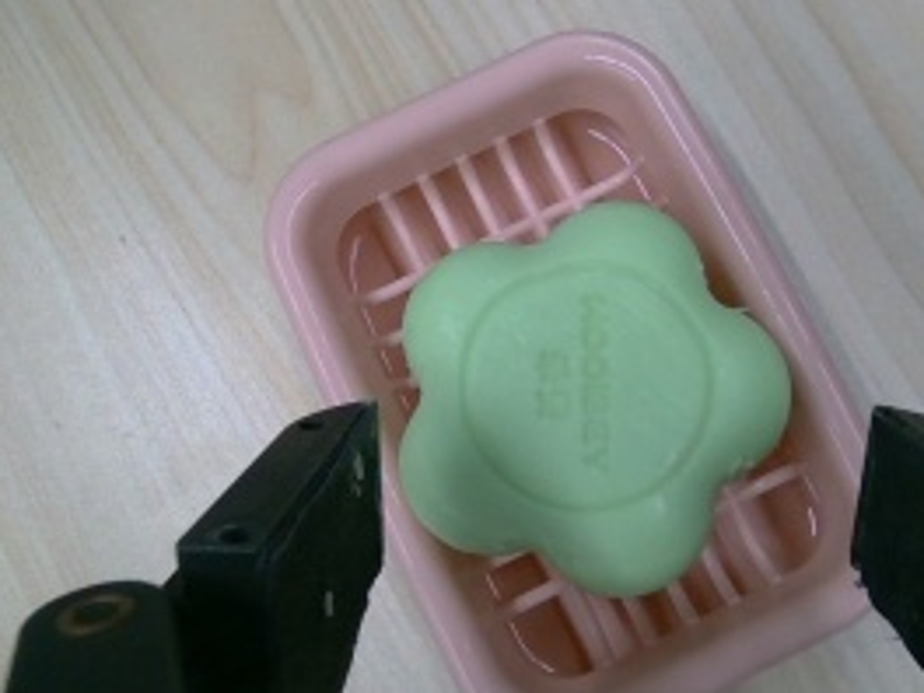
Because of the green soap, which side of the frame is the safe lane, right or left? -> Left
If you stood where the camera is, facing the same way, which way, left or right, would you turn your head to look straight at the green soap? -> Right
